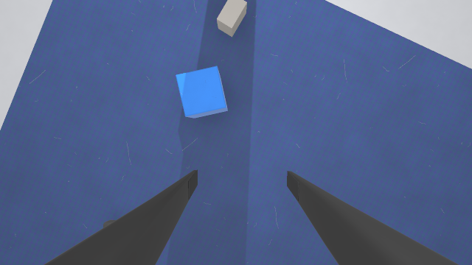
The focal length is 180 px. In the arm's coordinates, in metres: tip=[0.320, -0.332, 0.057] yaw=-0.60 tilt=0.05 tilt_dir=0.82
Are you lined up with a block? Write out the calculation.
Block: at (201, 92)
Going straight down, the gripper lands at: (238, 151)
Error right in the image ≈ -0.048 m
Error up in the image ≈ 0.083 m
Image right, in the arm's axes = (cos(yaw), sin(yaw)) = (cos(-0.60), sin(-0.60)) = (0.825, -0.565)
Image up, in the arm's axes = (-sin(yaw), cos(yaw)) = (0.565, 0.825)
Move = error right × image right + error up × image up = -0.048 × (0.825, -0.565) + 0.083 × (0.565, 0.825) = (0.007, 0.096) m
Target = tip + move = (0.320, -0.332) + (0.007, 0.096) = (0.327, -0.236) m
Distance to move = √(0.007² + 0.096²) = 0.096 m
Lined up (within 0.02 m)? 0.096 ≥ 0.02, so no
